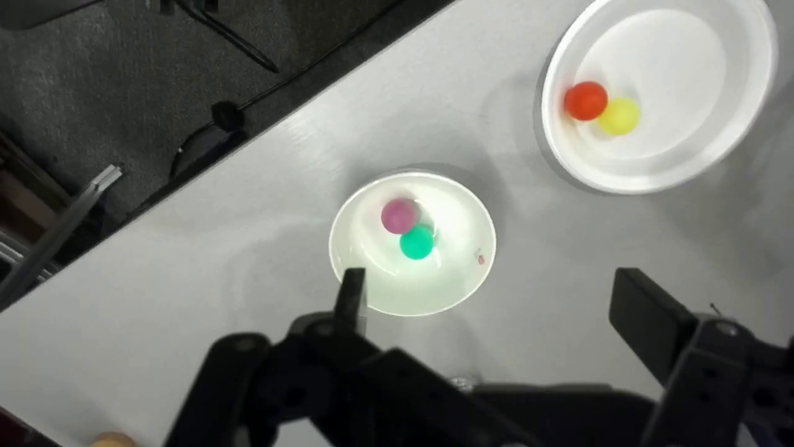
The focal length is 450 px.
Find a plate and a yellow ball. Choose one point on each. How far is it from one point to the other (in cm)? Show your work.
Plate: pixel (658, 177), depth ~ 51.1 cm
Yellow ball: pixel (618, 117), depth ~ 46.8 cm
Difference in the image plane ~ 8.7 cm
Depth difference = 51.1 - 46.8 = 4.3 cm
Total distance = sqrt(difference in the image plane**2 + depth difference**2) = sqrt(8.7**2 + 4.3**2) = 9.7 cm
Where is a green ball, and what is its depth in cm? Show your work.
Location: (416, 242)
Edge pixels: (403, 254), (432, 232)
Size in the image = sqrt((432 - 403)**2 + (254 - 232)**2) = 36 px
Actual size ~ 4.1 cm
Depth = focal length * actual size / size in the image = 450 * 4.1 / 36 = 51.2 cm
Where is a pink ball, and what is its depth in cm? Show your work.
Location: (399, 215)
Edge pixels: (381, 216), (418, 216)
Size in the image = 418 - 381 = 37 px
Actual size ~ 4.3 cm
Depth = focal length * actual size / size in the image = 450 * 4.3 / 37 = 52.3 cm
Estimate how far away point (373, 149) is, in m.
0.510
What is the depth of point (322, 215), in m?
0.551
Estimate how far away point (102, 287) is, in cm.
60.1
